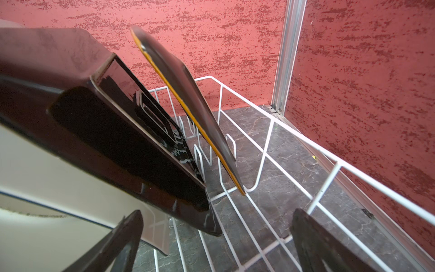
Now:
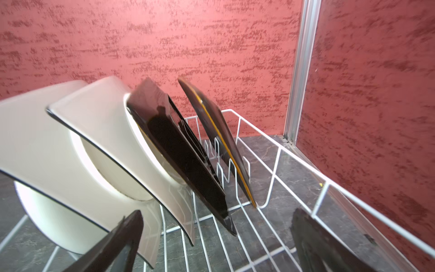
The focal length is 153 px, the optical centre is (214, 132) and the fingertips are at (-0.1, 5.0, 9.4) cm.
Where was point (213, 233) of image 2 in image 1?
[195, 231]
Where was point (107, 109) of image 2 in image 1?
out of view
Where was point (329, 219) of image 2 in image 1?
[327, 198]
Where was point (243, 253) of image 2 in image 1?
[232, 255]
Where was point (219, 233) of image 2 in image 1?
[200, 233]
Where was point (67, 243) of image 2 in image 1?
out of view
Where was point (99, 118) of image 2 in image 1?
out of view
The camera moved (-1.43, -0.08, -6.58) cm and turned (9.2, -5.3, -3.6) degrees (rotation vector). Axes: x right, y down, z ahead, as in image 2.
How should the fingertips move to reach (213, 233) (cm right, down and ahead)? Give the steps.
Match in image 1: (195, 231)
Lens distortion: small
With the camera's turn undone = (195, 231) rotated by (-9.2, 5.3, 3.6) degrees = (200, 268)
Shift in y = 268 - 233 = 35 px
Pixels from centre = 268 - 132 = 136 px
Depth = (focal length * move down - pixels from centre * move ahead) / shift = (153 * (-0.08) - 136 * (-6.58)) / 35 = (-12.24 - (-894.88)) / 35 = 882.64 / 35 = 25.2 cm
Right of the camera ~ -0.2 cm
Down from the camera ~ 15.5 cm
From the fingertips = (right, down, depth) - fingertips = (-0.2, 15.5, 25.2) - (-0.1, 5.0, 9.4) = (-0.1, 10.5, 15.8) cm
Between the fingers? no
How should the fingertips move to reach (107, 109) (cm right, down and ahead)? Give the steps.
Match in image 1: out of view, so can't triangulate
Depth ~ 15.1 cm
Right of the camera ~ -10.6 cm
Down from the camera ~ -2.1 cm
From the fingertips = (right, down, depth) - fingertips = (-10.6, -2.1, 15.1) - (-0.1, 5.0, 9.4) = (-10.5, -7.1, 5.7) cm
Between the fingers? no
